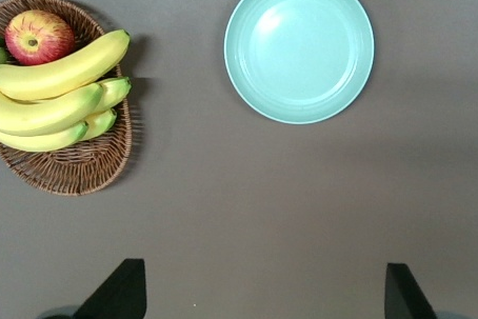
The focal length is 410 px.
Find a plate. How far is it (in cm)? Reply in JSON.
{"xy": [299, 33], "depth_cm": 55.5}
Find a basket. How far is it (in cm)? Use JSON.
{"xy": [76, 170], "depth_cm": 60.2}
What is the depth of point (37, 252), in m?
0.650
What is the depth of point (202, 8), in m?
0.554
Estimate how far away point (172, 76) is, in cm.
57.7
